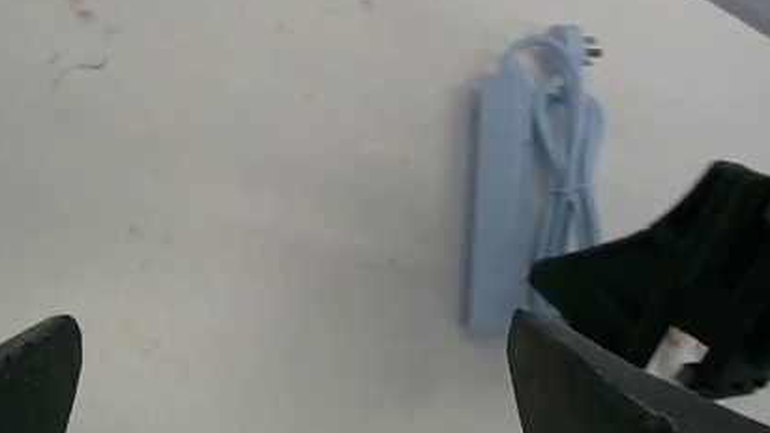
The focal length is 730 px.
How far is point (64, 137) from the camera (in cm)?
37.3
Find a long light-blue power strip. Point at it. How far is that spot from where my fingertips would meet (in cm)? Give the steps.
Where the fingertips would meet: at (295, 325), depth: about 14.8 cm
Long light-blue power strip: at (538, 113), depth: about 50.2 cm
Forward = object depth - fingertip depth = 50.2 - 14.8 = 35.4 cm
Right of the fingertips: about 14.7 cm
Down from the fingertips: about -8.7 cm
Straight-line distance = sqrt(forward^2 + right^2 + down^2) = sqrt(35.4^2 + 14.7^2 + (-8.7)^2) = 39.3 cm
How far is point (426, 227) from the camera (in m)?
0.466
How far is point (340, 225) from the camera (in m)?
0.437
